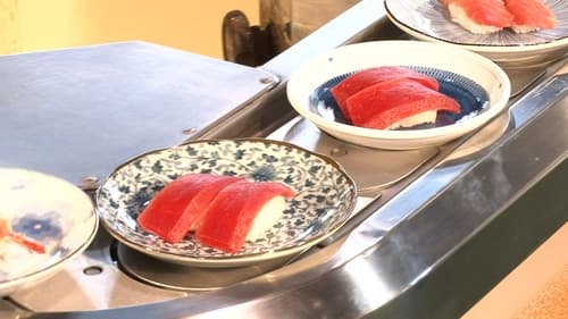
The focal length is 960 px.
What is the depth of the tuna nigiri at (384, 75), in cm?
98.2
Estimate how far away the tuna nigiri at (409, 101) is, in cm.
94.2
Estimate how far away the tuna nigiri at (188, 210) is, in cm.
78.4
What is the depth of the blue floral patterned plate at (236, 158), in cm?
83.0
